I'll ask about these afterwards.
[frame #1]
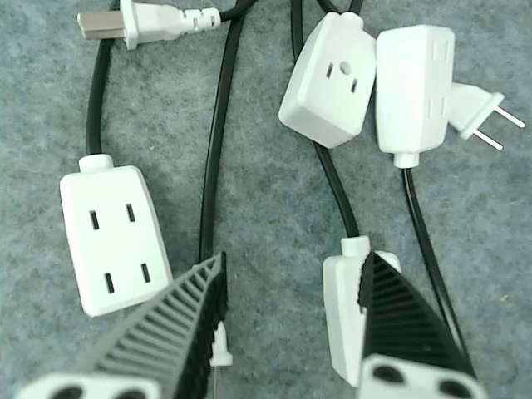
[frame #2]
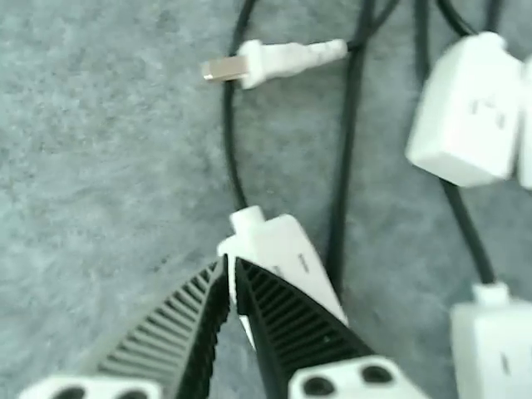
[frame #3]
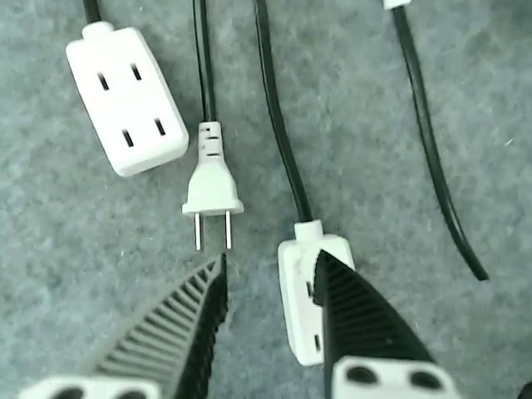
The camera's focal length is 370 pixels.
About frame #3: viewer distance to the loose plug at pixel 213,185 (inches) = 5.9
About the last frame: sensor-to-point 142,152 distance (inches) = 5.4
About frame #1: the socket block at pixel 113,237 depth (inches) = 5.1
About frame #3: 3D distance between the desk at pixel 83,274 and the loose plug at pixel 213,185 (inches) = 2.6
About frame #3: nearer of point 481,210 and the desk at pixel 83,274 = desk at pixel 83,274
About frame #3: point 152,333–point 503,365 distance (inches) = 7.2
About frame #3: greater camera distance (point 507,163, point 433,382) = point 507,163
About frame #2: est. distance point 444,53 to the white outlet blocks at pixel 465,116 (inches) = 1.8
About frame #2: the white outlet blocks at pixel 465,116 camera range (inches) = 5.1
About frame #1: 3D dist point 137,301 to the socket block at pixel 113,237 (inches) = 0.9
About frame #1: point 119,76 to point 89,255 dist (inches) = 3.1
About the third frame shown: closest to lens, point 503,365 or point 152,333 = point 152,333
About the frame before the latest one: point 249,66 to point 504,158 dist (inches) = 3.8
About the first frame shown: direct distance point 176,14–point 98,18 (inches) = 1.1
